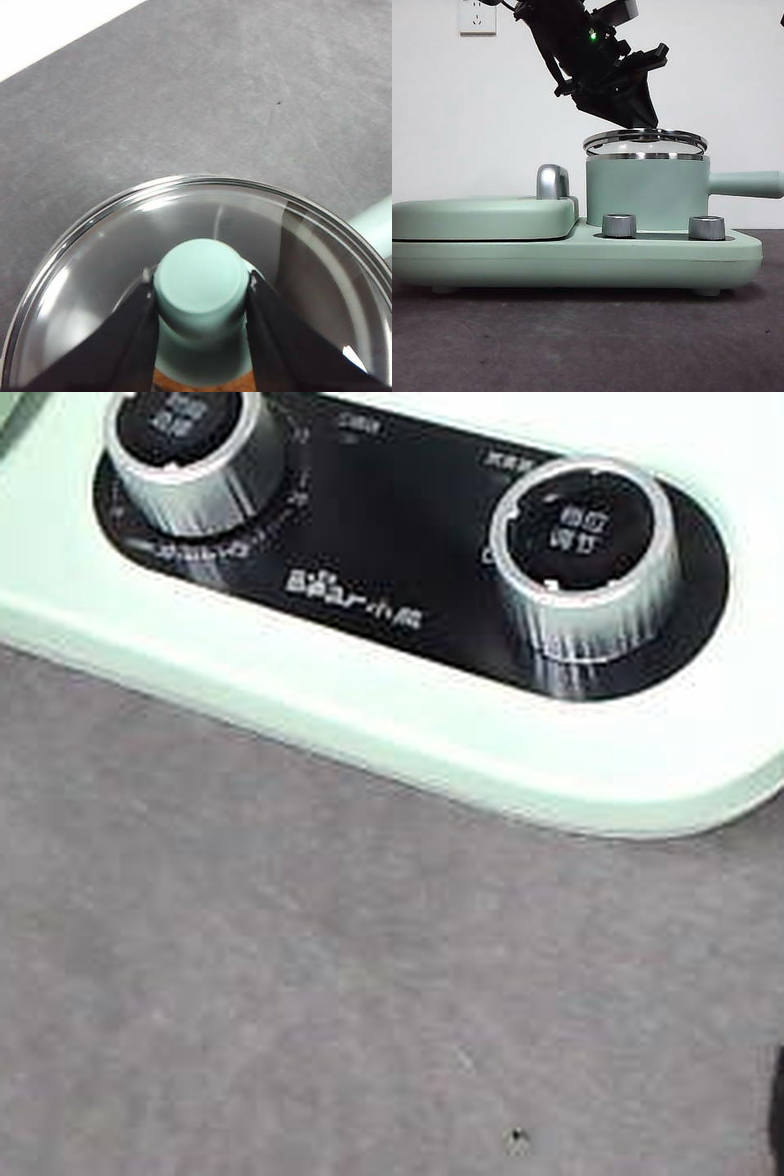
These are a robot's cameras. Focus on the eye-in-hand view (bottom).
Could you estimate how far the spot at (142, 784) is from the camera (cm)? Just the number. 35.9
